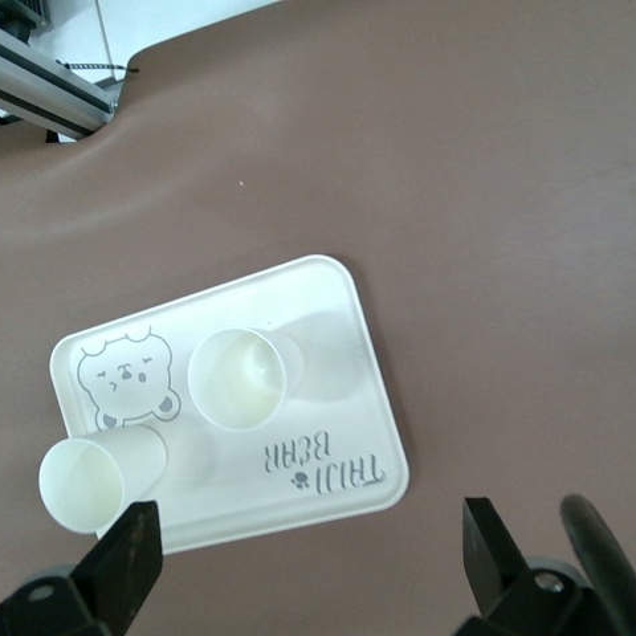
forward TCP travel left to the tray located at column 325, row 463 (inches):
10.6
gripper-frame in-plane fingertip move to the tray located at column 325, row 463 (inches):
left: 0.1 and down: 3.7
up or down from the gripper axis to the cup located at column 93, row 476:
down
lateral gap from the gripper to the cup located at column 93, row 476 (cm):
left: 19.2
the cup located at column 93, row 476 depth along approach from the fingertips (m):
0.243
